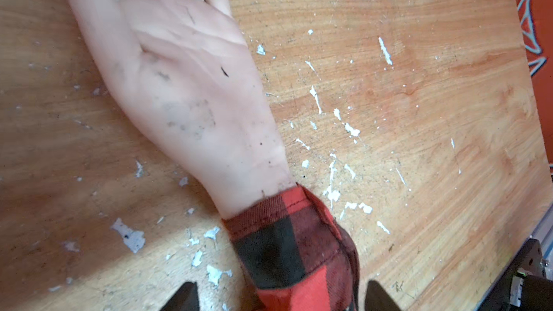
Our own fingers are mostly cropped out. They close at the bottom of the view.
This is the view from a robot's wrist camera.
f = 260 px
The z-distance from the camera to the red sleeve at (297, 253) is 0.13 m.
